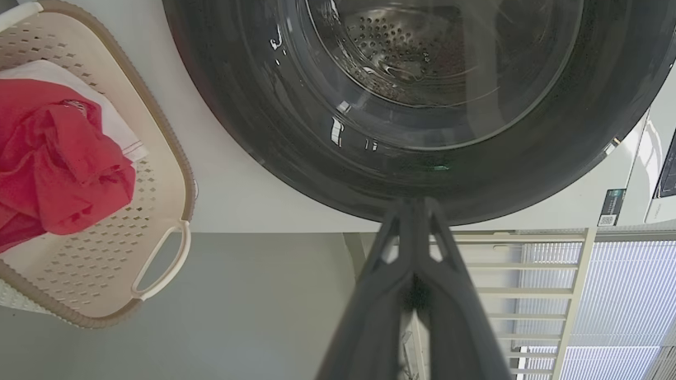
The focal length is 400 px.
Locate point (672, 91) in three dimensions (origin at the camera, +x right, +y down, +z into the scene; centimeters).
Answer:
(33.8, -10.0, 34.5)

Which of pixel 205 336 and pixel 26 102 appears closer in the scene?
pixel 26 102

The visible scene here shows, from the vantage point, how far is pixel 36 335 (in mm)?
524

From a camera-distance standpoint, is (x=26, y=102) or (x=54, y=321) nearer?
(x=26, y=102)

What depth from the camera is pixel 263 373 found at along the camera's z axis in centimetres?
110.9

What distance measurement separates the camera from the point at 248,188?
55.9cm

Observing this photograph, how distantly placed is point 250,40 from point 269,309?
838mm

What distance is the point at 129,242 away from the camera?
0.56 m

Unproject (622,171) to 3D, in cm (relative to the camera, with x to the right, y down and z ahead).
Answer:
(32.4, -2.1, 40.7)

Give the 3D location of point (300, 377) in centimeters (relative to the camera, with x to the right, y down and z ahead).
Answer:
(-11.6, 61.2, 137.6)

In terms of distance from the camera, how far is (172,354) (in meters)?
0.76

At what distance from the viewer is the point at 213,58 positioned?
428 mm

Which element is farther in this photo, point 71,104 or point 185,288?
point 185,288

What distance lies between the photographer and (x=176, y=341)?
773mm

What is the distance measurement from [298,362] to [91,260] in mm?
955

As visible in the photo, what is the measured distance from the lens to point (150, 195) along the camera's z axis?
559 mm

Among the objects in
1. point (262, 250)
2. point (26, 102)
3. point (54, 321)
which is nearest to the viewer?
point (26, 102)

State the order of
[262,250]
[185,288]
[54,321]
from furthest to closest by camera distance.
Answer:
1. [262,250]
2. [185,288]
3. [54,321]

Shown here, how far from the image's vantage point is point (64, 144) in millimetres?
375

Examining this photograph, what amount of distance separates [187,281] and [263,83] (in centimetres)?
47.9

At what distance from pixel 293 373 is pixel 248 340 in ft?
1.21

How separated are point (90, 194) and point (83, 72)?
0.434 feet

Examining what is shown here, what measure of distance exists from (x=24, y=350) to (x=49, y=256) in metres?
0.11
